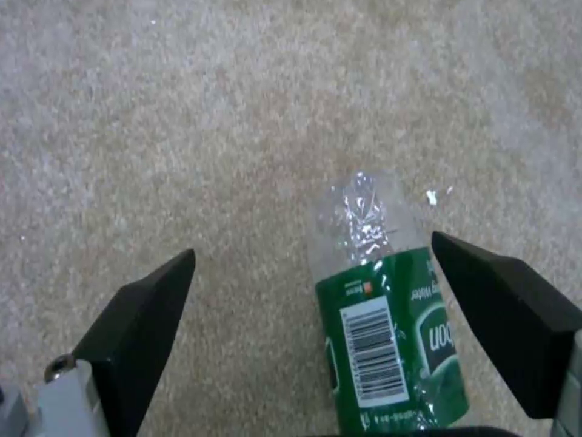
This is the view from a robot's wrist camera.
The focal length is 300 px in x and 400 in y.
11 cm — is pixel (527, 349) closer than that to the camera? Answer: yes
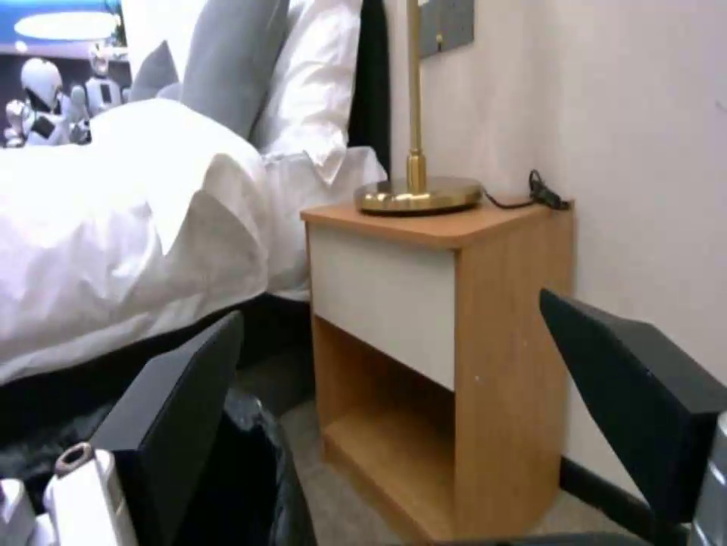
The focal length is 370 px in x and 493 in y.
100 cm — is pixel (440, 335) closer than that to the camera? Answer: yes
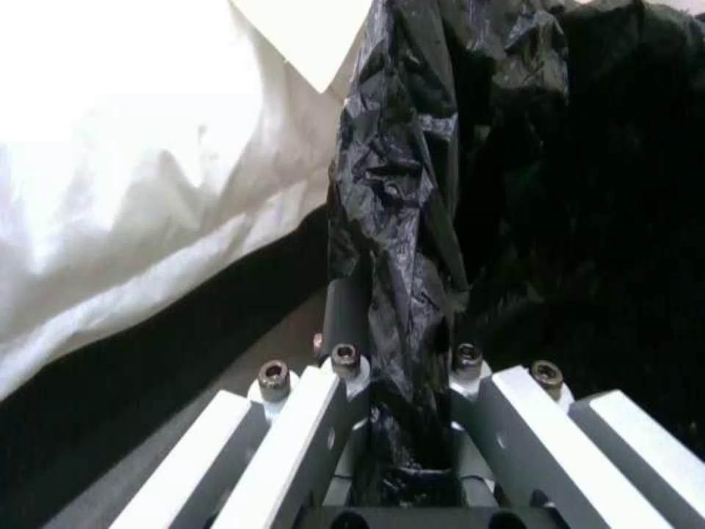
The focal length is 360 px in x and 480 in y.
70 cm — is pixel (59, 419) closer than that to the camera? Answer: yes
